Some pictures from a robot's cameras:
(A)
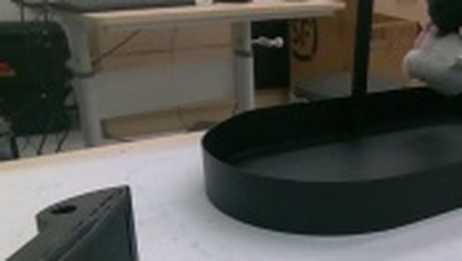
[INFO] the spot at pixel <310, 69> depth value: 256.6 cm
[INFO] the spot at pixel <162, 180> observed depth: 38.0 cm
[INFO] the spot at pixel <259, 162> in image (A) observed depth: 40.0 cm
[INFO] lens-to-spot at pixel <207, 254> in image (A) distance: 28.3 cm
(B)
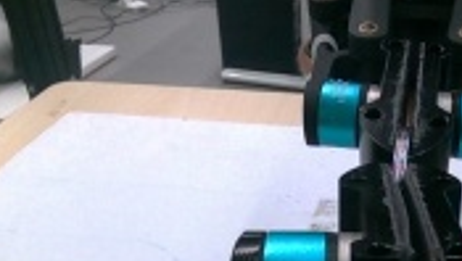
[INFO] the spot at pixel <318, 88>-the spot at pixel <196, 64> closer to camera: the spot at pixel <318, 88>
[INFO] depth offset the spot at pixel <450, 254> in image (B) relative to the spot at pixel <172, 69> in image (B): -242.3 cm
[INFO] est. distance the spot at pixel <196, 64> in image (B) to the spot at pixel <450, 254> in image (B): 246.8 cm
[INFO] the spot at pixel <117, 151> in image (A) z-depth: 44.3 cm
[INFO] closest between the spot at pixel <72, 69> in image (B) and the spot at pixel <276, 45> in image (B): the spot at pixel <72, 69> in image (B)
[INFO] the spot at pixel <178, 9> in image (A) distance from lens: 159.2 cm
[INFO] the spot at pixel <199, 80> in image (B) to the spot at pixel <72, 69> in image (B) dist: 87.5 cm
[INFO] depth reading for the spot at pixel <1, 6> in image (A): 287.1 cm
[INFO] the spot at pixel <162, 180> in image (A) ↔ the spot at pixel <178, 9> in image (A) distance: 126.4 cm
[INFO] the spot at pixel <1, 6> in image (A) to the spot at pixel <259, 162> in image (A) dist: 273.7 cm
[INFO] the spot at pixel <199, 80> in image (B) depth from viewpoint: 237.2 cm
